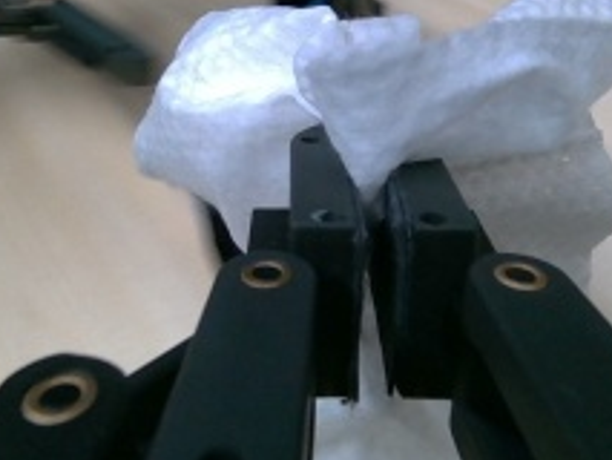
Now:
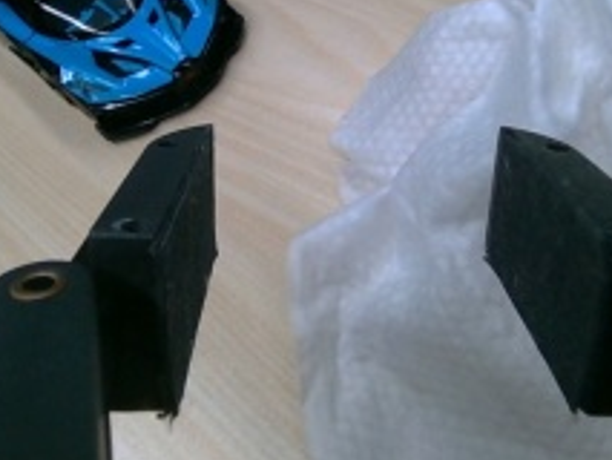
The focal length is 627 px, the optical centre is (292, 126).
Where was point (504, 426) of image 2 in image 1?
out of view
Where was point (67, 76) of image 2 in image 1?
hidden
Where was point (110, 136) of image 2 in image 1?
hidden
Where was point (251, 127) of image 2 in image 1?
out of view
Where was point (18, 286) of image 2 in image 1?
on the gripper
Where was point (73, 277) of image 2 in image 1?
on the gripper
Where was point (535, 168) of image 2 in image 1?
on the gripper
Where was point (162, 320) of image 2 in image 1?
on the gripper
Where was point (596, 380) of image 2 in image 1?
on the gripper
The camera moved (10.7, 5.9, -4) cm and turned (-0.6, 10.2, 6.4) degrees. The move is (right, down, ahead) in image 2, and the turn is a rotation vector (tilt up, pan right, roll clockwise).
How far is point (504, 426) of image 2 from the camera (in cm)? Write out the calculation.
In image 1: out of view, so can't triangulate
Depth by eye ≈ 13.3 cm
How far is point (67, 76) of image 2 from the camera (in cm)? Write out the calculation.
In image 1: hidden, so can't triangulate
Depth by eye ≈ 21.3 cm
